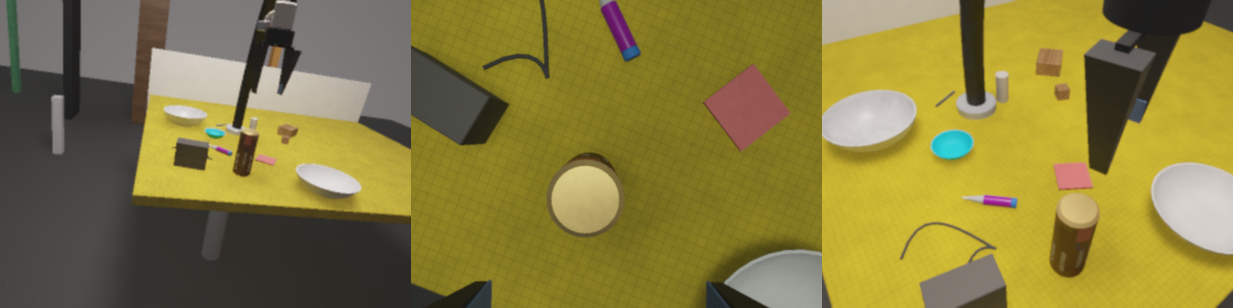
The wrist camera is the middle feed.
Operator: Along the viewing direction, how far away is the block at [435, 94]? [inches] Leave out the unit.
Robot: 12.2
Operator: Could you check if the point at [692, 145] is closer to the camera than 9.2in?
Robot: No
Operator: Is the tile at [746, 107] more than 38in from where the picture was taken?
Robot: No
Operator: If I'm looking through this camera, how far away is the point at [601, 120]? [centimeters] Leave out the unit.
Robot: 39.0
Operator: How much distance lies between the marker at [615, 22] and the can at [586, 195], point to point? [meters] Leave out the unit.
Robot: 0.191
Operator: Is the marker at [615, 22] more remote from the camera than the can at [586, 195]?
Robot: Yes
